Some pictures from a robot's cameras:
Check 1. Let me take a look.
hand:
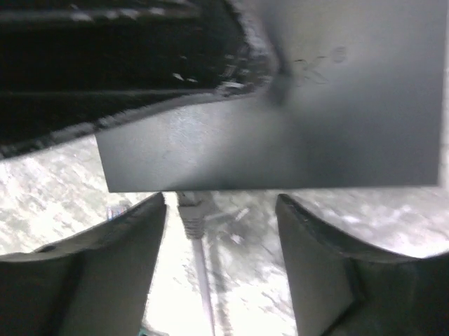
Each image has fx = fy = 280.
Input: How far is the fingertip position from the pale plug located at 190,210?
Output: About 1.9 centimeters
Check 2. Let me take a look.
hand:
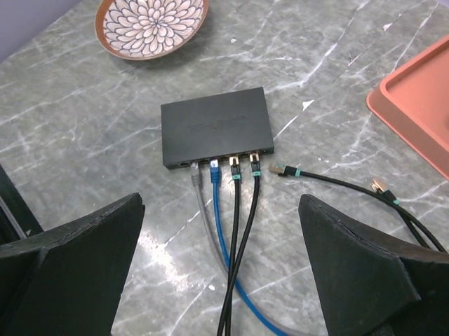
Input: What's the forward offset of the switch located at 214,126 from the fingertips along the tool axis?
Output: About 22.0 centimeters
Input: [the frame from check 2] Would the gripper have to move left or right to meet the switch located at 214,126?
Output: Left
